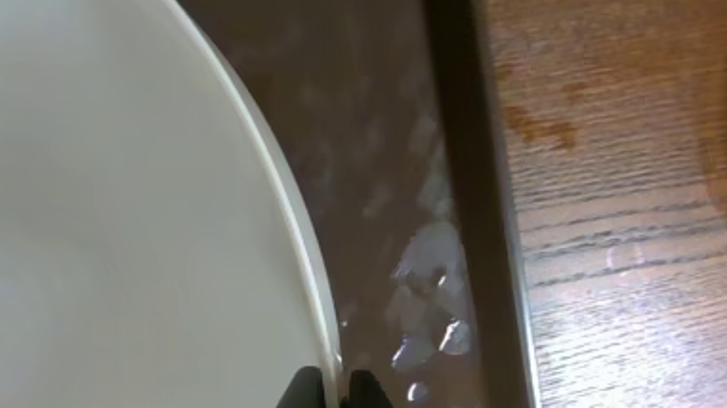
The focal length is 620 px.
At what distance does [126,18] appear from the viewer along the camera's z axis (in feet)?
0.369

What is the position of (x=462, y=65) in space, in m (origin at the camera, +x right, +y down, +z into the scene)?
(0.031, -0.044, 0.196)

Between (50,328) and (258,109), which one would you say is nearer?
(50,328)

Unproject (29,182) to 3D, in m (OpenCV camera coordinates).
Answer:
(-0.069, -0.005, 0.125)

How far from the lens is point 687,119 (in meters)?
0.218

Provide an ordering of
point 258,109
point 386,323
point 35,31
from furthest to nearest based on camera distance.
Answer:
point 386,323, point 258,109, point 35,31

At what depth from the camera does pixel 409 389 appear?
8.38 inches

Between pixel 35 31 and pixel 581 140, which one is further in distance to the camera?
pixel 581 140

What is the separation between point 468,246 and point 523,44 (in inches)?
2.69

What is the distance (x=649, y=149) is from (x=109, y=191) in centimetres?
17.8

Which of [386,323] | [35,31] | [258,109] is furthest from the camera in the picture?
[386,323]

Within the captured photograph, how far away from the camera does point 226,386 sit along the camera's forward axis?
0.117 m

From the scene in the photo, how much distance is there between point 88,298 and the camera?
0.414 feet

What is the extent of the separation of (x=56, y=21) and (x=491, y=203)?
0.462 ft

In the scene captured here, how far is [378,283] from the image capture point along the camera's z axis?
20.3cm

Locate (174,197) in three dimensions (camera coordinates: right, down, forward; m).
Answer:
(-0.037, -0.001, 0.118)

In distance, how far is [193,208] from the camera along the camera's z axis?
0.388ft

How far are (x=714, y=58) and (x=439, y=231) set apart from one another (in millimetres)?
114

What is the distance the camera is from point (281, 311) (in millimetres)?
113

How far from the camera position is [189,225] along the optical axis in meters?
0.119

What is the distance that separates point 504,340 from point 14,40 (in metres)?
0.172

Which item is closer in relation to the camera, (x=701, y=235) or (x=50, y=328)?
(x=50, y=328)
